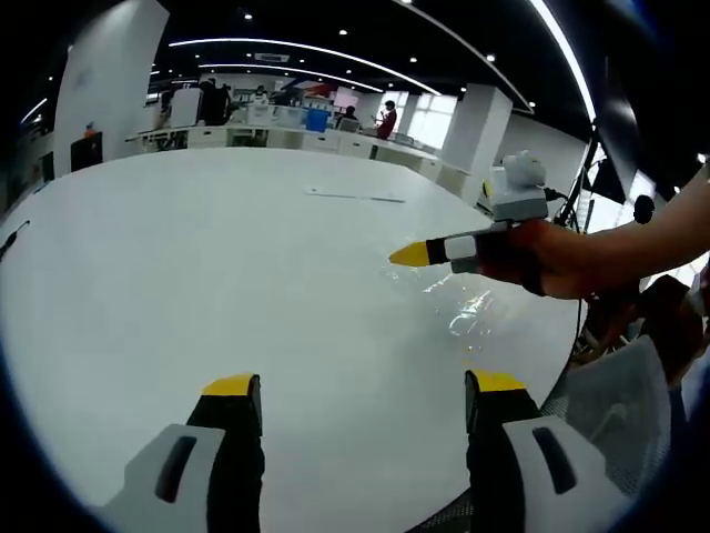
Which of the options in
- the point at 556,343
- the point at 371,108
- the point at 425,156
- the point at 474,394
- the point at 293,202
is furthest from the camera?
the point at 371,108

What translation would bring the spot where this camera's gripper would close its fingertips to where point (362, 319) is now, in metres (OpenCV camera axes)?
(0.003, 0.005, 0.136)

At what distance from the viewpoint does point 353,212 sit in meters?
0.501

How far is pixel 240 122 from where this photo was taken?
1.674 m

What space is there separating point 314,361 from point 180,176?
0.631m

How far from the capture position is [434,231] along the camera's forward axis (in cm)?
53.9

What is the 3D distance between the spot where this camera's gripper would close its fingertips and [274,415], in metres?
0.093

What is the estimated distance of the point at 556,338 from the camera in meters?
0.318

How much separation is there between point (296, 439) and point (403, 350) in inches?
5.58

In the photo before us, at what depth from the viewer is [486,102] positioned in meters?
3.090

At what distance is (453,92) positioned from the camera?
14.060 ft

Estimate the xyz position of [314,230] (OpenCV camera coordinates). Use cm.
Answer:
(-8.0, -6.8, 39.6)

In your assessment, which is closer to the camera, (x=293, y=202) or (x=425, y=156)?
(x=293, y=202)

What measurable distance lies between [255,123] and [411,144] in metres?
3.629

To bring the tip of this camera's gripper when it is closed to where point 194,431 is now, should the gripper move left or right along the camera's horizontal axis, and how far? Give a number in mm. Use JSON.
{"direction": "left", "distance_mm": 56}

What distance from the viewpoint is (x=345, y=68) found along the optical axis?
15.346 feet

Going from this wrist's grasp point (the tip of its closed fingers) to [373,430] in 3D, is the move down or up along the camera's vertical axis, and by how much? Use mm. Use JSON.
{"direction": "down", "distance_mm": 79}

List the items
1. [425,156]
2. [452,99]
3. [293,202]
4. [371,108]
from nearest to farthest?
[293,202]
[425,156]
[452,99]
[371,108]

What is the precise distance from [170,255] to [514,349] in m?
0.504

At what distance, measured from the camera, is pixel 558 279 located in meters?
0.180

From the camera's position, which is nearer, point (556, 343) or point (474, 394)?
point (474, 394)

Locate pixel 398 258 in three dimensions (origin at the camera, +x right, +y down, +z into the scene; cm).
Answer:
(4.1, -1.3, 25.6)

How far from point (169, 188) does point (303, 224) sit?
1.254 ft

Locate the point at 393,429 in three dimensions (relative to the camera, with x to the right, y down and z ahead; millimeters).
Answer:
(27, 133, 163)

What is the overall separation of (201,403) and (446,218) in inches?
27.79

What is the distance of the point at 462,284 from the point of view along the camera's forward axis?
379 millimetres

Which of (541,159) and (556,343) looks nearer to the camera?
(556,343)
